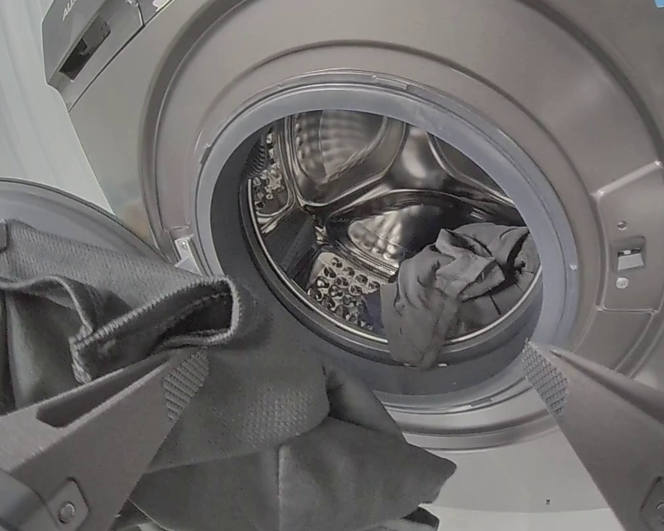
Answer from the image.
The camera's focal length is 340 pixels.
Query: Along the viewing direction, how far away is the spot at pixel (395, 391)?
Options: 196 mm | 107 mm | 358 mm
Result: 358 mm
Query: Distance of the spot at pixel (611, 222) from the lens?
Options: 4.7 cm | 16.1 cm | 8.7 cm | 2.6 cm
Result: 16.1 cm
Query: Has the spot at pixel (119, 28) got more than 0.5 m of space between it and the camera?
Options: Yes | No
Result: No
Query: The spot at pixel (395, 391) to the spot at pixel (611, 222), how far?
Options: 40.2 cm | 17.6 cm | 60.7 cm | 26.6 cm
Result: 26.6 cm
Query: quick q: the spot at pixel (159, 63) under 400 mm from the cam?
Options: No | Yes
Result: Yes
